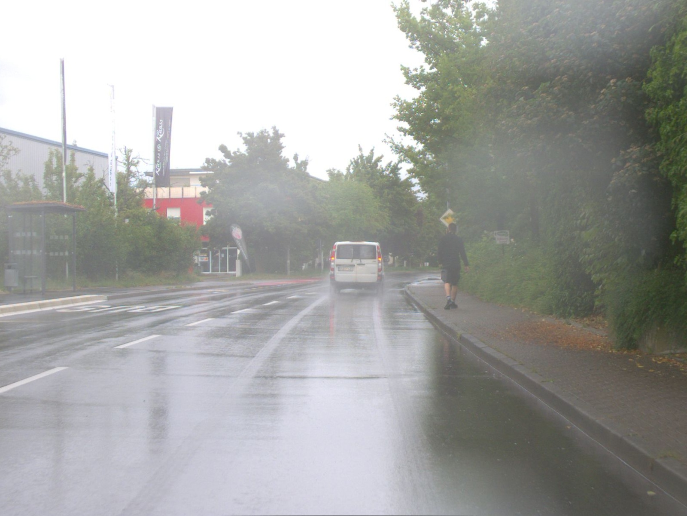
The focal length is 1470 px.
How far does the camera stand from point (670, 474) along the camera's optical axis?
9.04m

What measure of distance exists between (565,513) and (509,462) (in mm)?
1744

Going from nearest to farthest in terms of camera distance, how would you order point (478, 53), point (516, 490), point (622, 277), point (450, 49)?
1. point (516, 490)
2. point (622, 277)
3. point (478, 53)
4. point (450, 49)

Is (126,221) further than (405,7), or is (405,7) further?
(126,221)

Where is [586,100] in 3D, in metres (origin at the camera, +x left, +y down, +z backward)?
(-2.81, -1.81, -17.02)

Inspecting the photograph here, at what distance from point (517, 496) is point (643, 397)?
416 centimetres

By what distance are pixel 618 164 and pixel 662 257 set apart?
8.88 ft

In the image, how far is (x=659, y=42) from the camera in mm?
16487

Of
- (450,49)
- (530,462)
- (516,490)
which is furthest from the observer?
(450,49)

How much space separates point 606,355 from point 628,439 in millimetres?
6849

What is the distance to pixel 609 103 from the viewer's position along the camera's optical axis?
15.9 m

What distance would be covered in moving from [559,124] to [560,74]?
3.72 feet

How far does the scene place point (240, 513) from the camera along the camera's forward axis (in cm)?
820

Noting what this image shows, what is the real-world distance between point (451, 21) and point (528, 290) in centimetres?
1340

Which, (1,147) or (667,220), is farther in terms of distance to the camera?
(1,147)

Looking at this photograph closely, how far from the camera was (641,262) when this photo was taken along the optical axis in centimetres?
1927

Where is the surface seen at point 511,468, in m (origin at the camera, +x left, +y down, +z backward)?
(-1.12, 1.39, -9.80)

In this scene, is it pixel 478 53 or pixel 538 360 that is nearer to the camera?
pixel 538 360

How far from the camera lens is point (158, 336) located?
2183 cm

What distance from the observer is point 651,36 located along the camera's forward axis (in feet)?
52.1

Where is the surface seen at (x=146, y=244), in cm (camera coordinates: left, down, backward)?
(759, -49, -5678)

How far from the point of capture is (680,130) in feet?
47.7

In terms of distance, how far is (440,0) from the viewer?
36.7 meters
